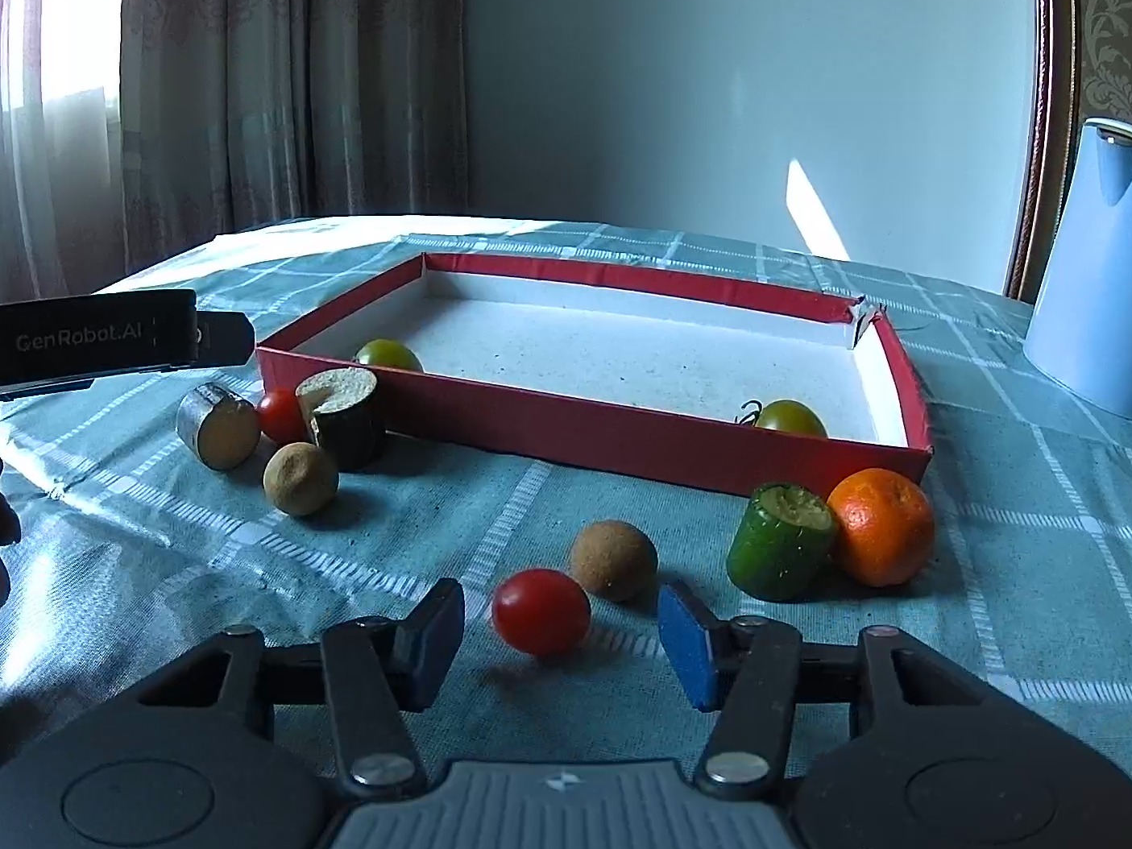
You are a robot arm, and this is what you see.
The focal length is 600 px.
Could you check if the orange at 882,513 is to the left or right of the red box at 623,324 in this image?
right
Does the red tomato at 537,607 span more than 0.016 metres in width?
Yes.
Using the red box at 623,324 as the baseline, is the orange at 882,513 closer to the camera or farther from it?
closer
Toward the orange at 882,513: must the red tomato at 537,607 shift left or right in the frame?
right
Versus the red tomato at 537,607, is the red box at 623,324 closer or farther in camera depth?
farther
